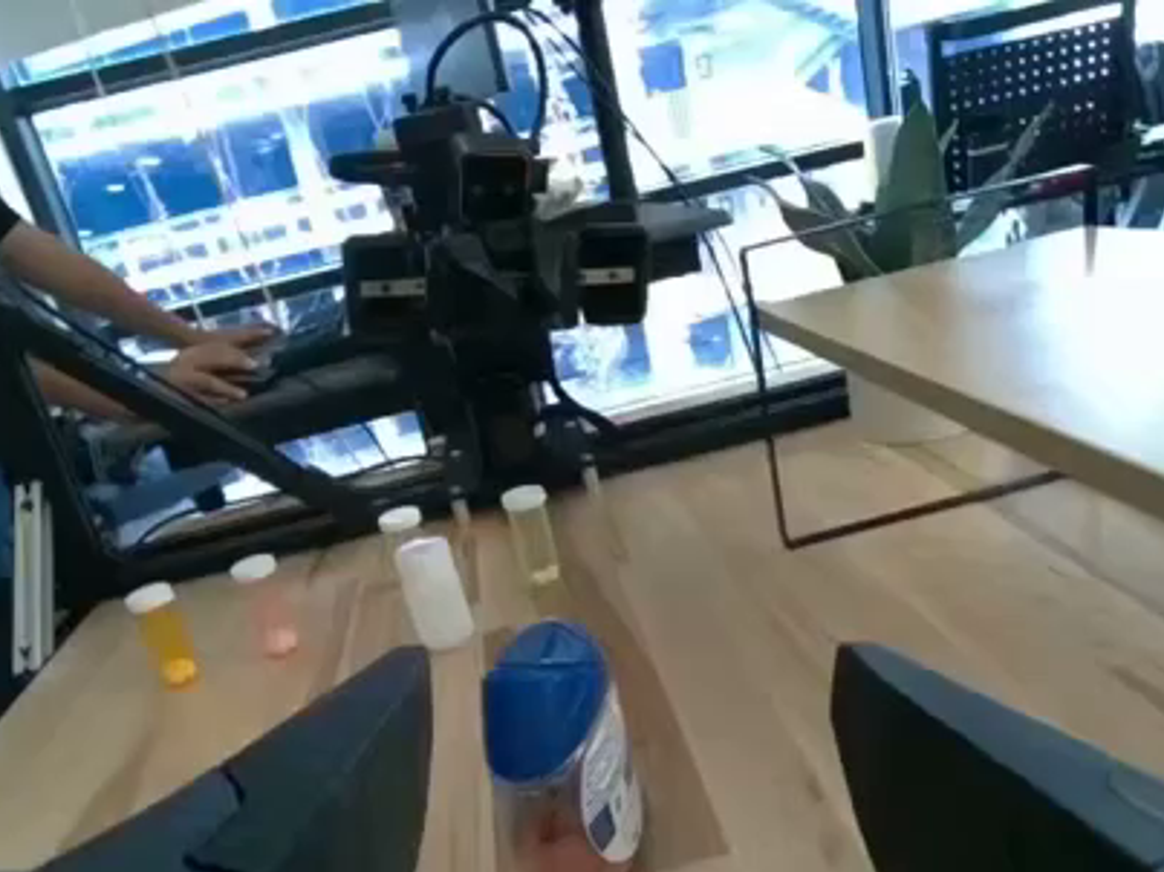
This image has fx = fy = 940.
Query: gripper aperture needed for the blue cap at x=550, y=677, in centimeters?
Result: Maybe 4.0 cm.
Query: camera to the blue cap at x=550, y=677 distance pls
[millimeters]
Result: 312 mm or so.
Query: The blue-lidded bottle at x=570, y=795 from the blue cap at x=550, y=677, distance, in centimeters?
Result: Looks like 4.0 cm.
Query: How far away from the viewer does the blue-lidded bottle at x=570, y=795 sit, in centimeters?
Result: That's 31.1 cm.
